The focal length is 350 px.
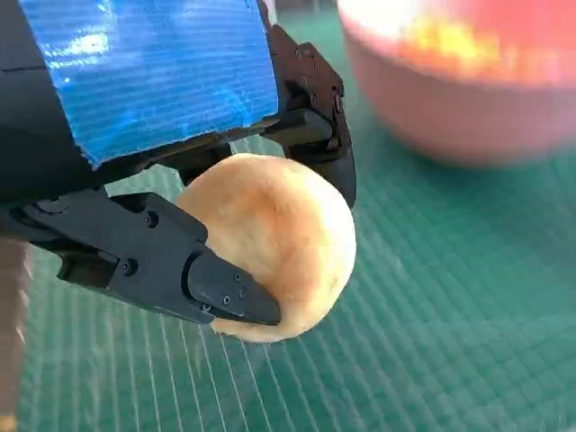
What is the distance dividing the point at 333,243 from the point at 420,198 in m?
0.128

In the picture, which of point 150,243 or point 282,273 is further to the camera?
point 282,273

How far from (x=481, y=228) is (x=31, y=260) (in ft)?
0.952

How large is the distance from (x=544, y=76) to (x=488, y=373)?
0.443ft

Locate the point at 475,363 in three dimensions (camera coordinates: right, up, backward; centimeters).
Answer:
(9.1, -7.0, -16.9)

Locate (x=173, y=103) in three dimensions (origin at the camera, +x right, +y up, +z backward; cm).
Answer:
(-2.0, 2.0, -6.0)

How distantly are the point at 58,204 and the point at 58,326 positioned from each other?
0.566 feet

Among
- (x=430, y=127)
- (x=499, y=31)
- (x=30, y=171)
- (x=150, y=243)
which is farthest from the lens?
(x=499, y=31)

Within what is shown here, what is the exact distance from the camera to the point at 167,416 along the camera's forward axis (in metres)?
0.166

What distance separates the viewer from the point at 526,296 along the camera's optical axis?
0.613 feet

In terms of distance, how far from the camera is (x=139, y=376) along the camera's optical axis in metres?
0.179

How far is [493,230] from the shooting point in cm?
21.4

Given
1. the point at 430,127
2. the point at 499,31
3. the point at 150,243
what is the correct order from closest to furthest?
the point at 150,243 → the point at 430,127 → the point at 499,31

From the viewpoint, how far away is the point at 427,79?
0.168 m

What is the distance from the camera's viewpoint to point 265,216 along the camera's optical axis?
138 millimetres

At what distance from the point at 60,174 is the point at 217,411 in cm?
14.8

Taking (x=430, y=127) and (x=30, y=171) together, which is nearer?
(x=30, y=171)

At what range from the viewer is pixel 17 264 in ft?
0.751

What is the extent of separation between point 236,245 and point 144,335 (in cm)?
9.5

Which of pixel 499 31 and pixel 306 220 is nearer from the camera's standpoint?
pixel 306 220

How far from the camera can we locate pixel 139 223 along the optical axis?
0.264 feet

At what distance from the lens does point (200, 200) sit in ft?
0.427

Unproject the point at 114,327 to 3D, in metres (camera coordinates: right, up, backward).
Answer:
(-0.096, -0.061, -0.196)
